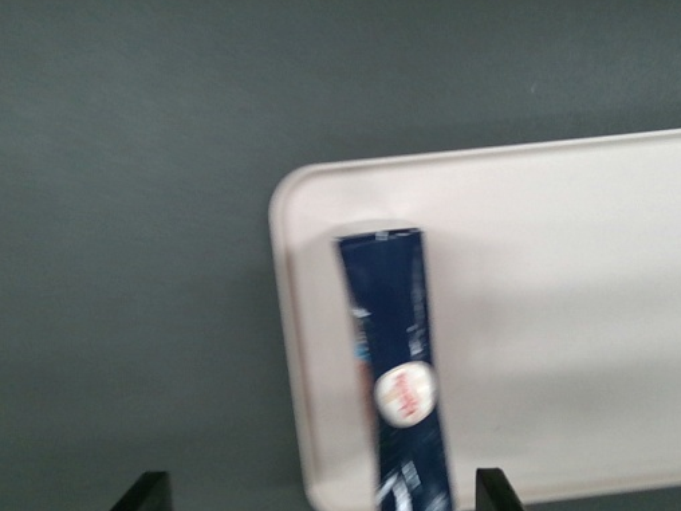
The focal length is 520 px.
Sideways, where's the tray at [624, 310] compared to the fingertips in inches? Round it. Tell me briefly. Probably 8 inches to the right.
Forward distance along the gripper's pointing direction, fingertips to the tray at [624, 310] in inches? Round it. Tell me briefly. About 8 inches along the axis.
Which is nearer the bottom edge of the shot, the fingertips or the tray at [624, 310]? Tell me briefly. The fingertips are nearer the bottom of the shot than the tray at [624, 310].
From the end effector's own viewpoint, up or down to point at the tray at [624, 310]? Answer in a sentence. The answer is up.
